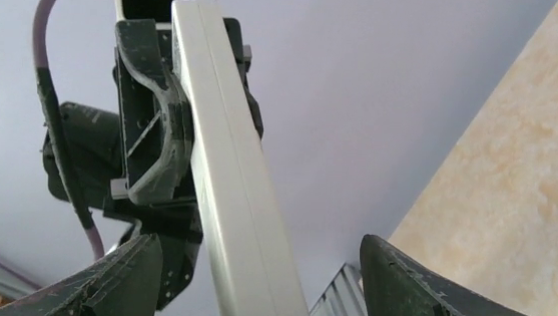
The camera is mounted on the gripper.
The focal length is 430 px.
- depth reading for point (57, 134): 27.4 centimeters
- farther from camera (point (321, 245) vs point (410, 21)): point (321, 245)
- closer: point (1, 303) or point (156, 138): point (156, 138)
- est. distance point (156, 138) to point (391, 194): 59.0 centimeters
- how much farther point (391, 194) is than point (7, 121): 9.8 centimeters
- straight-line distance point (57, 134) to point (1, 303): 59.1 centimeters
